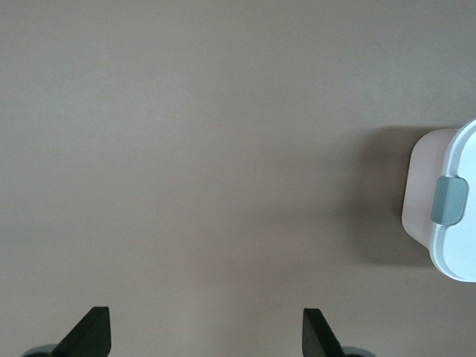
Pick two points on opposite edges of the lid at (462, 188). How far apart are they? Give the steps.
True size ≈ 21.3 cm
Opposite edges: (462, 129), (462, 280)
Size in pixels = 280 - 129 = 151 px
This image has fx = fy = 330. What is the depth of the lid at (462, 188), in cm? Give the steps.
Distance from the camera = focal length * true size / size in pixels = 330 * 21.3 / 151 = 46.5 cm
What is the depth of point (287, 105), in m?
0.558
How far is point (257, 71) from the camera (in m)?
0.546
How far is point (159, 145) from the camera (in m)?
0.571
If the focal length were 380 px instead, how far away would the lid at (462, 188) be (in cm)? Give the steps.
Distance from the camera = focal length * true size / size in pixels = 380 * 21.3 / 151 = 53.6 cm
